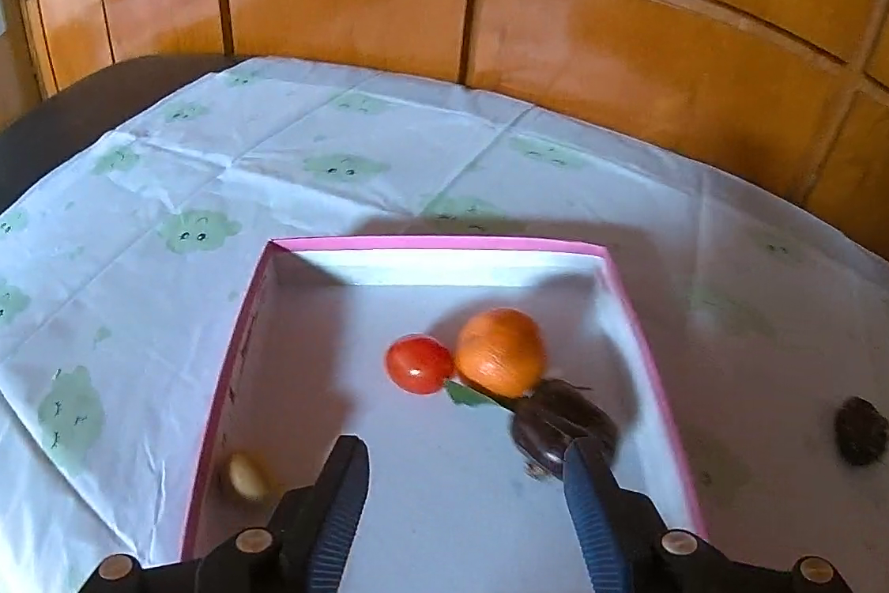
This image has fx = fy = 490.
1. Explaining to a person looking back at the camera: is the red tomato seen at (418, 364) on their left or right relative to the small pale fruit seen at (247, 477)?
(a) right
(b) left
(b)
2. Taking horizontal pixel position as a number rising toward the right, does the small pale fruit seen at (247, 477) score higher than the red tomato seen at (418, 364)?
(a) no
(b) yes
(a)
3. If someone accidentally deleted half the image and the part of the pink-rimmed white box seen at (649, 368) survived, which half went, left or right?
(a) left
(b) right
(a)
